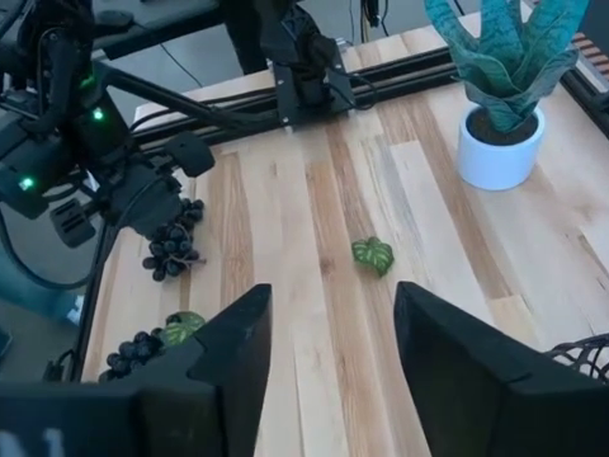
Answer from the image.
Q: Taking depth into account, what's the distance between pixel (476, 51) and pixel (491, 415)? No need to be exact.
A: About 49 cm.
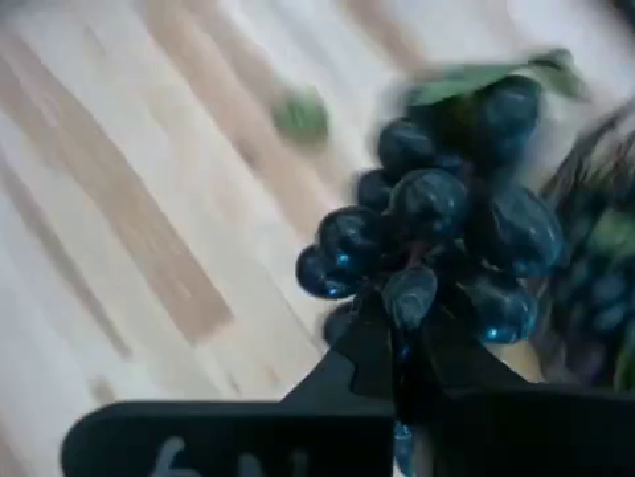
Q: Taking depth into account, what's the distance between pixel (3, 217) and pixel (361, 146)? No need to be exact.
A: About 33 cm.
